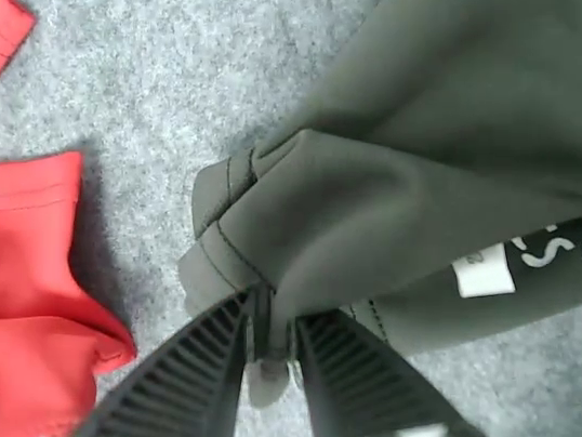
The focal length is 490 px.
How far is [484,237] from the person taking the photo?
13.1cm

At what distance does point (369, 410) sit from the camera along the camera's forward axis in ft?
0.28

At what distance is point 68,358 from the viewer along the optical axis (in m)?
0.16

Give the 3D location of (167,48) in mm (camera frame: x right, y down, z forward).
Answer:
(-42, -58, 167)

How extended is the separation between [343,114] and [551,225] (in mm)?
65

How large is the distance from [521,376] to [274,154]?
0.11 metres

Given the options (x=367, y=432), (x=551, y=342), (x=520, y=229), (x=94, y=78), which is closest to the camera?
(x=367, y=432)

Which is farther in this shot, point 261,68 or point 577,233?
point 261,68

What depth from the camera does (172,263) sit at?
17.9 cm

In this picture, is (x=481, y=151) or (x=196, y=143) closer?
(x=481, y=151)

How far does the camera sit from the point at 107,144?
0.18 m

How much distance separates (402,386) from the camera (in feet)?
0.30

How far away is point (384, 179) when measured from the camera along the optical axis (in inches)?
5.17

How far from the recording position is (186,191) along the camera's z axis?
0.17 m

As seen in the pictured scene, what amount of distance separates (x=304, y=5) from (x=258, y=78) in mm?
27

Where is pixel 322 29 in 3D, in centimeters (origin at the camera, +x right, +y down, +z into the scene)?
(1.0, -6.0, 15.5)

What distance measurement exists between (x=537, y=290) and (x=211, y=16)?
0.430ft

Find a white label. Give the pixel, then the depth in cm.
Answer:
(484, 272), 13.5 cm
